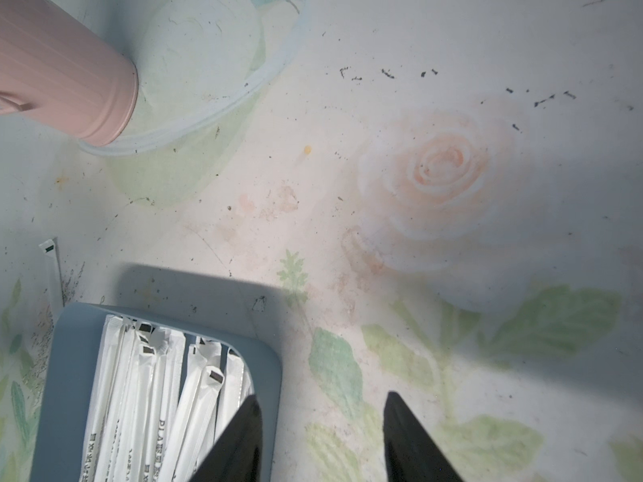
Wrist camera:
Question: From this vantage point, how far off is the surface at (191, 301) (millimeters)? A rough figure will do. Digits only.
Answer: 215

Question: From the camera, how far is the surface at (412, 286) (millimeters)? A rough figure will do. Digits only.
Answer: 161

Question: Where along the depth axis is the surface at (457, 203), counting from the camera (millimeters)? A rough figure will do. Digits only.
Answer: 159

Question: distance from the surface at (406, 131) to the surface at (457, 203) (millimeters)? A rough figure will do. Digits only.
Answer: 53

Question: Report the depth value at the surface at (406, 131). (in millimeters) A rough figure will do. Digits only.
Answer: 174

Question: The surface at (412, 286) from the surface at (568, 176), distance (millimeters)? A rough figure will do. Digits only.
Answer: 94

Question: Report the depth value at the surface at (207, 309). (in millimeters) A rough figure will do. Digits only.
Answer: 208

